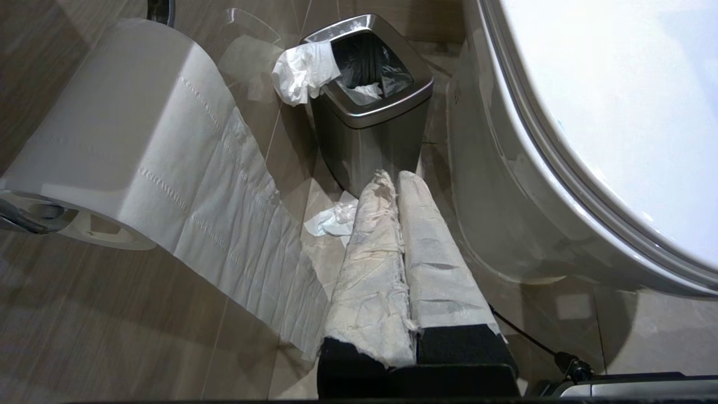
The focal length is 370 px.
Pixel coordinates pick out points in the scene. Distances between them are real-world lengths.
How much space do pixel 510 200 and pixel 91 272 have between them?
49.4 centimetres

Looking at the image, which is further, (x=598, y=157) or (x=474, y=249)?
(x=474, y=249)

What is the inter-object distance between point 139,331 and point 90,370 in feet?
0.159

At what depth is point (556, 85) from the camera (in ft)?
1.210

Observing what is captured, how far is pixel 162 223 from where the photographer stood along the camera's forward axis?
16.9 centimetres

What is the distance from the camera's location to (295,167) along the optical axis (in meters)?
0.728

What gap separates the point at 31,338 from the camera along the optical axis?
207 millimetres

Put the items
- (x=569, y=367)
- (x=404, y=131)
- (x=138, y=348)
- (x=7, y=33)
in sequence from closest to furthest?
1. (x=7, y=33)
2. (x=138, y=348)
3. (x=569, y=367)
4. (x=404, y=131)

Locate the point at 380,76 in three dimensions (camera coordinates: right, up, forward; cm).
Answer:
(3.8, 26.3, 72.2)

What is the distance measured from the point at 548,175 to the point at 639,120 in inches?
3.83

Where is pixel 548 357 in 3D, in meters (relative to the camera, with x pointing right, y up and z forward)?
(0.339, -0.267, 0.651)

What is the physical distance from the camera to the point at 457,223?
31.64 inches

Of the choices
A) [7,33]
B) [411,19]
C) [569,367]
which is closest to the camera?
[7,33]

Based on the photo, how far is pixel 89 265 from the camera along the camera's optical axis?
0.241m

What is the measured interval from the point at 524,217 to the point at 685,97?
0.211m

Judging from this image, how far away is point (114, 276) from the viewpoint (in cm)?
26.5

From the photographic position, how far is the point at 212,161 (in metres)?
0.211

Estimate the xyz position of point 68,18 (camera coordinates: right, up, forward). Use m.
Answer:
(-0.173, 0.113, 0.211)

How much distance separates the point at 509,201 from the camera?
1.765ft

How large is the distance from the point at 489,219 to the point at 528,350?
9.77 inches

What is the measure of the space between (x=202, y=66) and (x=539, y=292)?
2.323 ft

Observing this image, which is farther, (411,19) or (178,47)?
(411,19)

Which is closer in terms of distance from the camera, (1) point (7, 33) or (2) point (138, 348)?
(1) point (7, 33)
